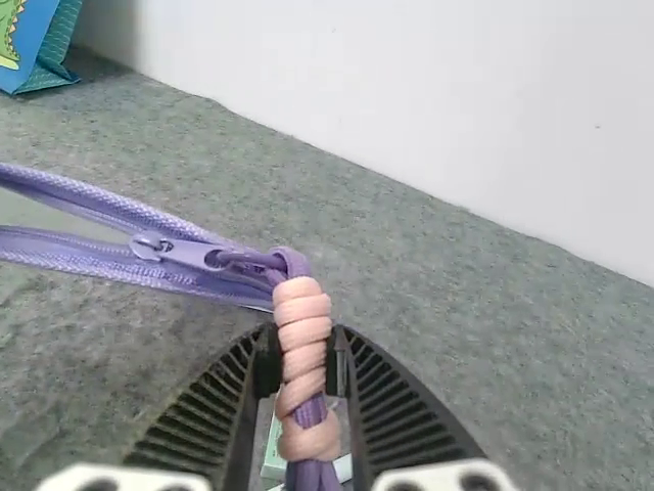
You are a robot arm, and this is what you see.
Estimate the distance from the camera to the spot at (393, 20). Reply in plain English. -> The camera is separated from the spot at (393, 20) by 17.2 inches.
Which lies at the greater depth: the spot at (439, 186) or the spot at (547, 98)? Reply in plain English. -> Of the spot at (439, 186) and the spot at (547, 98), the one with the larger depth is the spot at (439, 186).
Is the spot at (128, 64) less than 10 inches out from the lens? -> No.
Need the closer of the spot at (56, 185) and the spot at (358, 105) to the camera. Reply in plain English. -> In the comparison between the spot at (56, 185) and the spot at (358, 105), the closer to the camera is the spot at (56, 185).
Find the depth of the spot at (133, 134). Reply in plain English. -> The spot at (133, 134) has a depth from the camera of 18.5 inches.
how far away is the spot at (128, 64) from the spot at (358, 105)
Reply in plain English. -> A string stretched from the spot at (358, 105) to the spot at (128, 64) would measure 11.7 inches.
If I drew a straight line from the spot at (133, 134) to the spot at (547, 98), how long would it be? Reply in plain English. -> As the crow flies, the spot at (133, 134) to the spot at (547, 98) is 15.9 inches.
